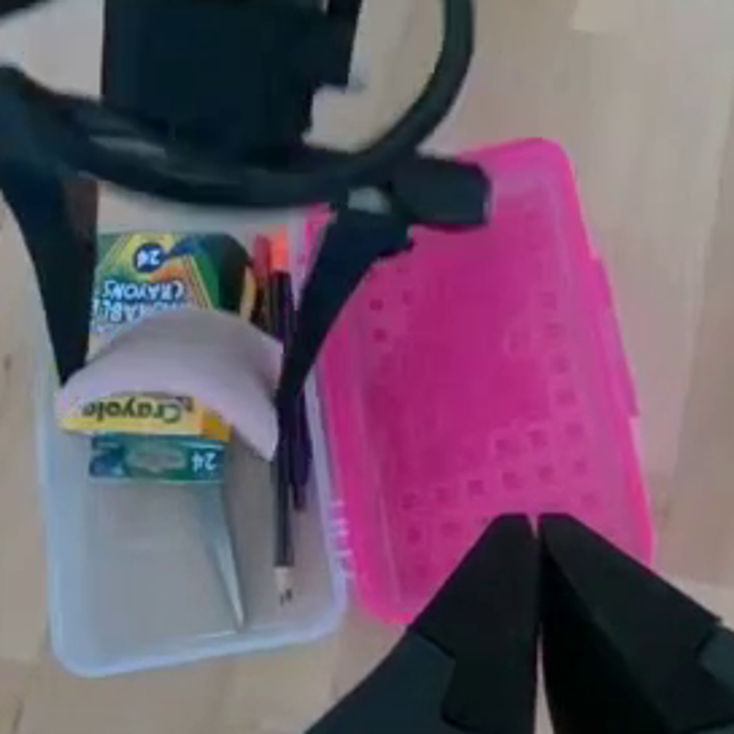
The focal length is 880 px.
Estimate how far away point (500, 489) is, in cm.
42.2
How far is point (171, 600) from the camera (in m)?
0.417
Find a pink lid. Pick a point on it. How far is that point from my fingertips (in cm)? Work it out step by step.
Where the fingertips would meet: at (537, 555), depth ≈ 10.9 cm
Pink lid: at (476, 395), depth ≈ 43.3 cm
Ahead = object depth - fingertip depth = 43.3 - 10.9 = 32.4 cm
Right of the fingertips ≈ 0.1 cm
Down from the fingertips ≈ -2.4 cm
Straight-line distance = √(ahead² + right² + down²) = √(32.4² + 0.1² + (-2.4)²) = 32.5 cm
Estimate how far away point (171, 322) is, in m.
0.316
